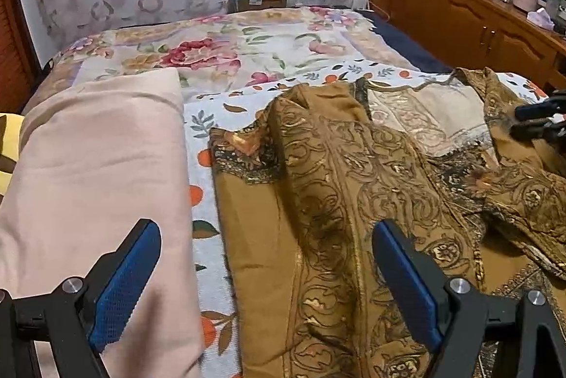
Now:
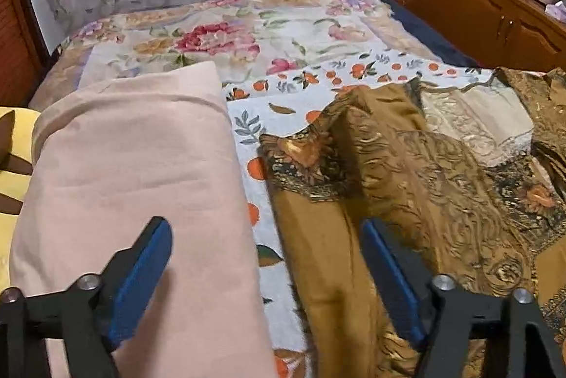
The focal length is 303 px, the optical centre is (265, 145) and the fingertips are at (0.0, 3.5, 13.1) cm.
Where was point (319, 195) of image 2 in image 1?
[256, 178]
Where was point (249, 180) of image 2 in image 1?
[197, 167]
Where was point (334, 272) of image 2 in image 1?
[260, 243]
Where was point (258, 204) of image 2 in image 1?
[203, 187]
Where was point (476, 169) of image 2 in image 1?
[416, 156]
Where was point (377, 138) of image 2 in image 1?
[301, 123]
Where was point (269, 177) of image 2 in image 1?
[213, 164]
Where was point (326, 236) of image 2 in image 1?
[257, 213]
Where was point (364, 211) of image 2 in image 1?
[289, 188]
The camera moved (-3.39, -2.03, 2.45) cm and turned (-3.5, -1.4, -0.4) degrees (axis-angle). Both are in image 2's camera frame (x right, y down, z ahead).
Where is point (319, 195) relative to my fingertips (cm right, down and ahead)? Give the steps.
Match in image 1: (256, 178)
Lens distortion: small
Without the rotation = (256, 178) rotated by (3.5, 1.4, 0.4) degrees = (263, 159)
Shift in x = 263 − 319 = -56 px
Pixels from centre = 263 − 265 = -2 px
Depth = (focal length × move right − pixels from centre × move ahead) / shift = (303 × (-3.39) − (-2) × 2.45) / (-56) = (-1027.17 − (-4.9)) / (-56) = -1022.27 / (-56) = 18.3 cm
Right of the camera = (x − centre x) × depth / focal length = (319 − 265) × 18.3 / 303 = 3.3 cm
Down from the camera = (y − centre y) × depth / focal length = (195 − 145) × 18.3 / 303 = 3.0 cm
From the fingertips = (right, down, depth) − fingertips = (3.3, 3.0, 18.3) − (0.0, 3.5, 13.1) = (3.3, -0.5, 5.2) cm
Would closing now pinch that exact spot? no
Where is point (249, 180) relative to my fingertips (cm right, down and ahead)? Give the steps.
Match in image 1: (197, 167)
Lens distortion: small
Without the rotation = (197, 167) rotated by (3.5, 1.4, 0.4) degrees = (205, 148)
Shift in x = 205 − 249 = -44 px
Pixels from centre = 205 − 265 = -60 px
Depth = (focal length × move right − pixels from centre × move ahead) / shift = (303 × (-3.39) − (-60) × 2.45) / (-44) = (-1027.17 − (-147)) / (-44) = -880.17 / (-44) = 20.0 cm
Right of the camera = (x − centre x) × depth / focal length = (249 − 265) × 20.0 / 303 = -1.1 cm
Down from the camera = (y − centre y) × depth / focal length = (180 − 145) × 20.0 / 303 = 2.3 cm
From the fingertips = (right, down, depth) − fingertips = (-1.1, 2.3, 20.0) − (0.0, 3.5, 13.1) = (-1.1, -1.2, 6.9) cm
Would closing now pinch that exact spot? no
